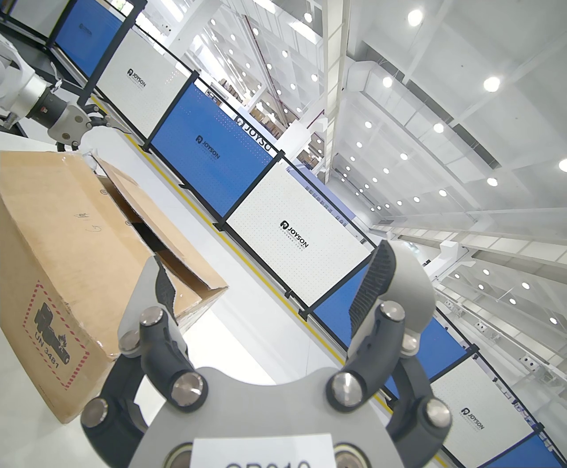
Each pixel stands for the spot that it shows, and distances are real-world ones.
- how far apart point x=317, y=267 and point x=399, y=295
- Going straight from point x=317, y=267 to point x=399, y=295 covers 2.46 meters.
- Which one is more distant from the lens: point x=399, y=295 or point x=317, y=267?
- Of point x=399, y=295 and point x=317, y=267, the one farther from the camera is point x=317, y=267.
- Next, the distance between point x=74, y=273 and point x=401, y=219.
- The distance from point x=74, y=273 to point x=401, y=219 is 8.87 meters.
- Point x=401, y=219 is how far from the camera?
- The depth of point x=401, y=219 is 7.67 meters.
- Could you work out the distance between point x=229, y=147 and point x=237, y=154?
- Point x=229, y=147 and point x=237, y=154 are 0.13 meters apart.
